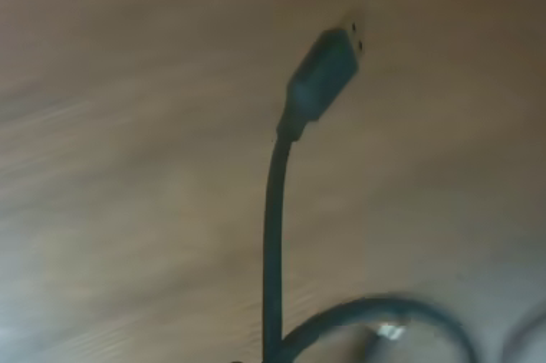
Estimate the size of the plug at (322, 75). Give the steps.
True span ≈ 7.1 cm
Edges: (280, 137), (361, 19)
Span in the image = sqrt((361 - 280)^2 + (137 - 19)^2) = 143 px
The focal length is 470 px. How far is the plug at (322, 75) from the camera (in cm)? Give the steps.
Distance from the camera = focal length * true span / span in the image = 470 * 7.1 / 143 = 23.3 cm
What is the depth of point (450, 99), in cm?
23.0
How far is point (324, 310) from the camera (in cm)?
22.2
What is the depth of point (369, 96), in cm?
22.6
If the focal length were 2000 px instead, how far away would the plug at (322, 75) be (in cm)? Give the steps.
Distance from the camera = focal length * true span / span in the image = 2000 * 7.1 / 143 = 99.3 cm
